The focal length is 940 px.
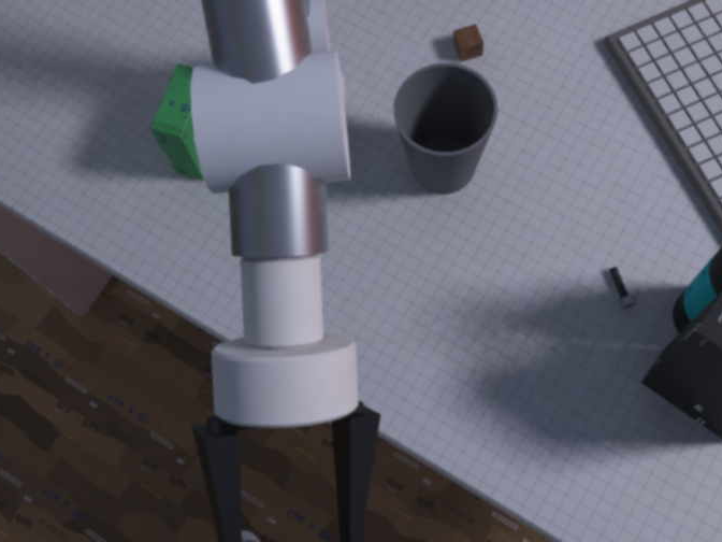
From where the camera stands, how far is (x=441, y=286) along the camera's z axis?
0.864 metres

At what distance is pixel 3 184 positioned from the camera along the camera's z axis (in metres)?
0.927

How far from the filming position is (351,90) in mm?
936

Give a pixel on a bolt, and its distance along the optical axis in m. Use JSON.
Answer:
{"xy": [621, 289], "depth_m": 0.843}

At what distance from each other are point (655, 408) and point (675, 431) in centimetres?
2.5

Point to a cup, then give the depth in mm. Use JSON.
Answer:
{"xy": [445, 124], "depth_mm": 889}

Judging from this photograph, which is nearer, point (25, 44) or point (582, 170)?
point (582, 170)

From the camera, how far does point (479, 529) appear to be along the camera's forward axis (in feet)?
5.144

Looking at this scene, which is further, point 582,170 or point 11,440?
point 11,440

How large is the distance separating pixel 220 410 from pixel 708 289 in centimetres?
42.9

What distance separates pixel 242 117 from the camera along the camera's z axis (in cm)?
46.9

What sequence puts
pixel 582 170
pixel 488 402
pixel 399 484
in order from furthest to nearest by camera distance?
pixel 399 484 > pixel 582 170 > pixel 488 402

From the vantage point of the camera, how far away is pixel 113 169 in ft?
3.034

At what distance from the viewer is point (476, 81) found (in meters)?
0.812

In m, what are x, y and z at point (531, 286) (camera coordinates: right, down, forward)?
(0.156, 0.014, 0.859)

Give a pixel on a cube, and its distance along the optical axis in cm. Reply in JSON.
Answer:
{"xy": [467, 42], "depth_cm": 91.9}

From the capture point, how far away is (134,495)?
1623mm

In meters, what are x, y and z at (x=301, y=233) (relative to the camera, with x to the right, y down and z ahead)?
(-0.031, -0.019, 0.486)

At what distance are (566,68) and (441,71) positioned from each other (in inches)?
6.94

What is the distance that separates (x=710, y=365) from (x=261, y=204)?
0.386m
